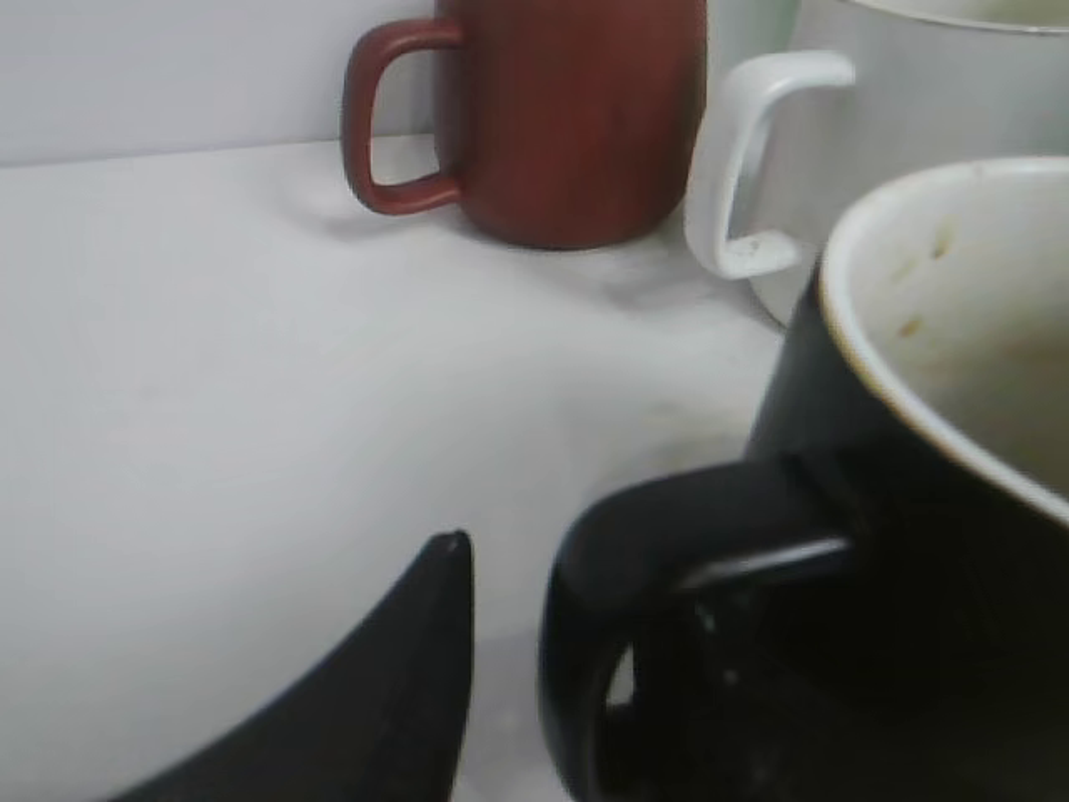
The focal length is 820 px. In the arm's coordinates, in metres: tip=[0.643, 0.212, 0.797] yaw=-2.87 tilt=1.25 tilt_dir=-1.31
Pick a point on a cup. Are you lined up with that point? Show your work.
Cup: pixel (934, 502)
Going straight down, the gripper lands at: (545, 733)
Gap right in the image ≈ 0.033 m
Gap up in the image ≈ -0.017 m (measured in the arm's xy plane; from this camera angle, the point appears above the landing spot)
Image right, in the arm's axes = (cos(yaw), sin(yaw)) = (cos(-2.87), sin(-2.87)) = (-0.963, -0.268)
Image up, in the arm's axes = (-sin(yaw), cos(yaw)) = (0.268, -0.963)
Move = gap right · image right + gap up · image up = 0.033 · (-0.963, -0.268) + (-0.017) · (0.268, -0.963) = (-0.036, 0.008) m
New position = tip + move = (0.643, 0.212) + (-0.036, 0.008) = (0.607, 0.220) m
Length of the move = √((-0.036)² + 0.008²) = 0.037 m
Lined up (within 0.02 m)? 0.037 ≥ 0.02, so no
